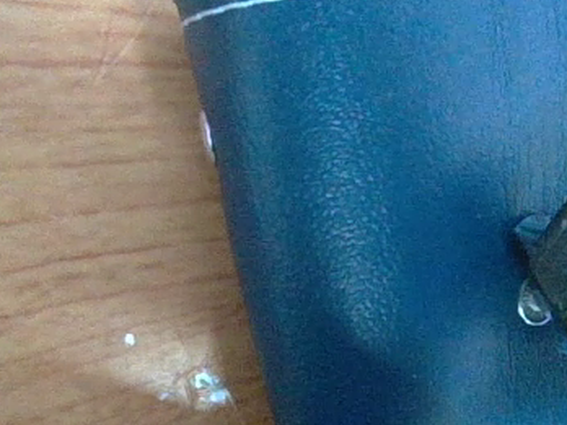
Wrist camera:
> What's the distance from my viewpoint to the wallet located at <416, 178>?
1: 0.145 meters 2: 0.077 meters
2: 0.077 meters
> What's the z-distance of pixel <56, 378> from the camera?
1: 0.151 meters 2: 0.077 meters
2: 0.077 meters
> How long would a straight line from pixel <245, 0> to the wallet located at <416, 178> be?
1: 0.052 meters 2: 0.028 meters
2: 0.028 meters
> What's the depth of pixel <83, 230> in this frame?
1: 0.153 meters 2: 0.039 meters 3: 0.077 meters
3: 0.077 meters
